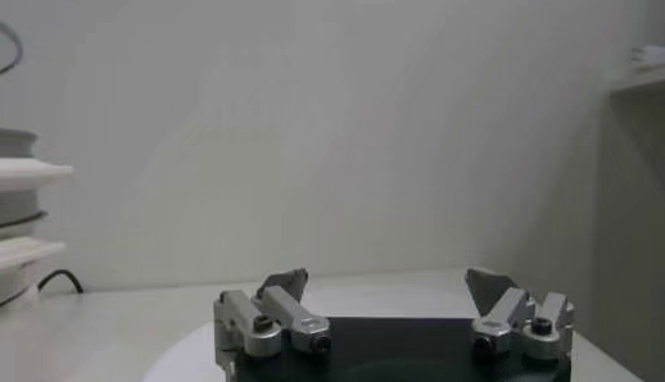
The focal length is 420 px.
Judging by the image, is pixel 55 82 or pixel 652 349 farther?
pixel 652 349

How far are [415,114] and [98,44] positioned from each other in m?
0.486

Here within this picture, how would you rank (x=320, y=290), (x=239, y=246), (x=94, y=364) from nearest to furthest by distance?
(x=94, y=364)
(x=320, y=290)
(x=239, y=246)

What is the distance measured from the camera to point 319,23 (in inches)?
25.24

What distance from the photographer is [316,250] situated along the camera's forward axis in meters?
0.678

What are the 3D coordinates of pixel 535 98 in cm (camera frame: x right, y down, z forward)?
(33.8, -15.4, 66.5)

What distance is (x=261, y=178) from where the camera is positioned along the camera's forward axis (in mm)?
665

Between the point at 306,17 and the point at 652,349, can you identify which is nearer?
the point at 306,17

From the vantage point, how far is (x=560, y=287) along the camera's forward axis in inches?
27.57

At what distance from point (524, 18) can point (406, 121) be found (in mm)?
258

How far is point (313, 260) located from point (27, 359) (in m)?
0.382

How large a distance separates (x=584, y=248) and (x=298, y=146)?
519 millimetres

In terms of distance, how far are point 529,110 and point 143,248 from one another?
2.143 ft

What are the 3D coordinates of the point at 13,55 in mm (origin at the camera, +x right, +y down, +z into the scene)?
(-460, -197, 641)

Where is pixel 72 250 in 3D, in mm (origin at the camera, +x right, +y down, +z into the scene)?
(-391, 90, 670)

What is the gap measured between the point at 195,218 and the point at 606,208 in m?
0.685

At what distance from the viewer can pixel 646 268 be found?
0.703m

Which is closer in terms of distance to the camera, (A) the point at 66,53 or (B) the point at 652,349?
(A) the point at 66,53

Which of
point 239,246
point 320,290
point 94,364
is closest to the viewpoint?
point 94,364

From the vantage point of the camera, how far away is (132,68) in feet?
2.110

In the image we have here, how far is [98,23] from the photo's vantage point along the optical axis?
0.635 m

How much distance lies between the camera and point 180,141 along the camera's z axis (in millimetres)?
656

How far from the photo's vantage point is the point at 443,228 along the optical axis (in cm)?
68.3
